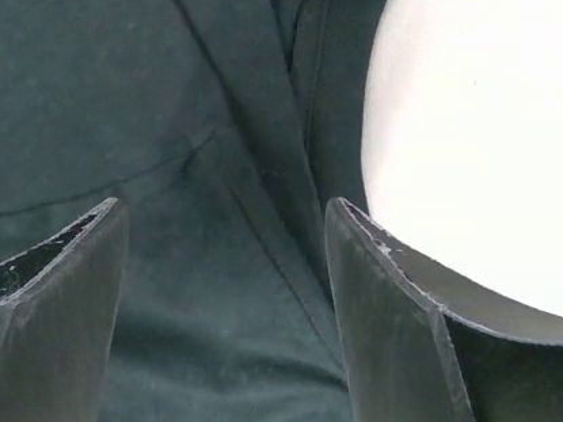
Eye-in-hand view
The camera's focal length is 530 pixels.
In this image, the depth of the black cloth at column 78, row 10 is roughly 16.9 cm.
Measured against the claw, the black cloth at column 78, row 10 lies left.
